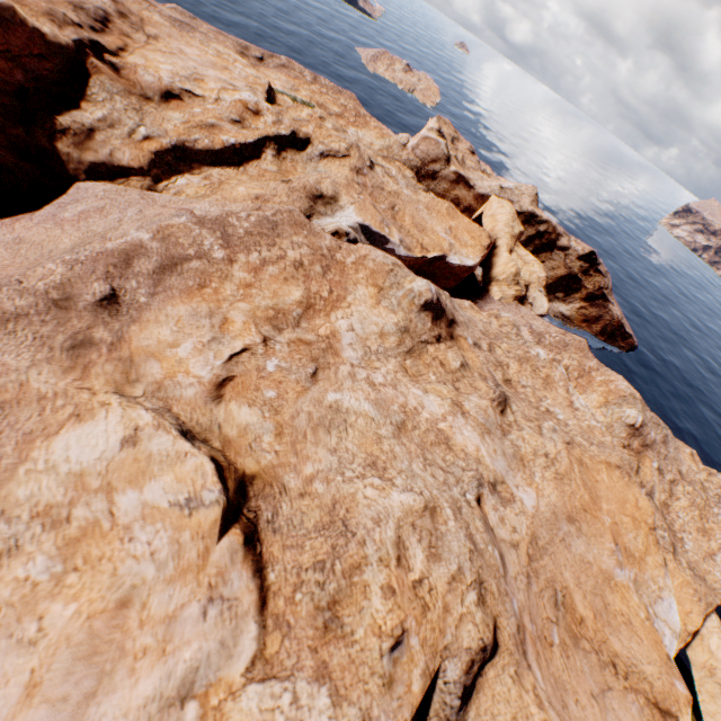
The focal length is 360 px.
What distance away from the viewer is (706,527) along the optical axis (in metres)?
33.6

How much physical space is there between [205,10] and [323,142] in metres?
67.6

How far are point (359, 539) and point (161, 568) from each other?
6.58 metres

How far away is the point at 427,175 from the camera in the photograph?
54.8 metres

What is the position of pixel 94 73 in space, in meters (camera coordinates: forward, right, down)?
(26.62, -19.68, -21.18)

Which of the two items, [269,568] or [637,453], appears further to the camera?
[637,453]

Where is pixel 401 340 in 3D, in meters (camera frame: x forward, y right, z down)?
(24.41, 2.78, -1.33)

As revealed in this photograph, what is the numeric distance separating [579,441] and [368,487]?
1728 centimetres

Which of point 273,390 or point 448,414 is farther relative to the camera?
point 448,414

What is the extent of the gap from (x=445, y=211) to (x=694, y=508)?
131ft

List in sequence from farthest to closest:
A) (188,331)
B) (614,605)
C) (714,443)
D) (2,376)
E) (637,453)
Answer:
(714,443)
(637,453)
(614,605)
(188,331)
(2,376)

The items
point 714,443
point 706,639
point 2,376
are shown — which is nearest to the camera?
point 2,376

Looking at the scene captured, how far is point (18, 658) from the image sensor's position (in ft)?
29.9

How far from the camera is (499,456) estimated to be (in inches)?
829

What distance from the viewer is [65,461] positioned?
1171cm

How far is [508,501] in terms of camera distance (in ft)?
63.2

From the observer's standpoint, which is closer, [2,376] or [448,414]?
[2,376]

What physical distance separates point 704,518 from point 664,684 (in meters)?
25.3

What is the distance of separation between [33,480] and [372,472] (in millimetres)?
11849

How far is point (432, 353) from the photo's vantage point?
2531 centimetres

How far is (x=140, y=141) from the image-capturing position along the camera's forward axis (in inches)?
1032

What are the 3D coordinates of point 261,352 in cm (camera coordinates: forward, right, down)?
(1930, -528, -45)

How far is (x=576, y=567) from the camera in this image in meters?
19.1
